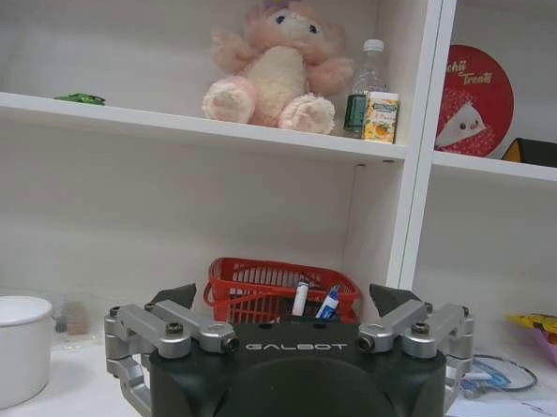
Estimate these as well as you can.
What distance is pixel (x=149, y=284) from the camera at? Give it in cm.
The camera is 72.7 centimeters from pixel (x=149, y=284).
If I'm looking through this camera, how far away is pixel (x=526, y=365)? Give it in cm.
That's 68.8 centimeters.
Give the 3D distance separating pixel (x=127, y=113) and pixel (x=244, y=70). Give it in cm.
roughly 22.2 centimeters
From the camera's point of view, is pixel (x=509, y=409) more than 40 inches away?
no
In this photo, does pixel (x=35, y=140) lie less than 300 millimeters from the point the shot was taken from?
no
